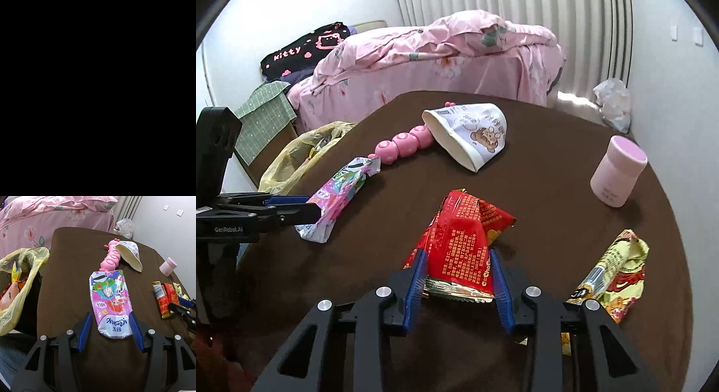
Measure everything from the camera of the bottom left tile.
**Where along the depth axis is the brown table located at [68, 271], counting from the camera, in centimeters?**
Roughly 16.0 cm.

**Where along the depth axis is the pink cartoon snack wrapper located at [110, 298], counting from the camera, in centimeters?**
Roughly 13.3 cm.

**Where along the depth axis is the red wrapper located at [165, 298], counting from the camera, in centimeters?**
Roughly 17.7 cm.

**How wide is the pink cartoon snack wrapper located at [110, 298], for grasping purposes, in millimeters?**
Roughly 57 mm.

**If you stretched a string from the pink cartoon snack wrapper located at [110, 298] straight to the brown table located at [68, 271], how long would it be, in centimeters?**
Roughly 9.7 cm.

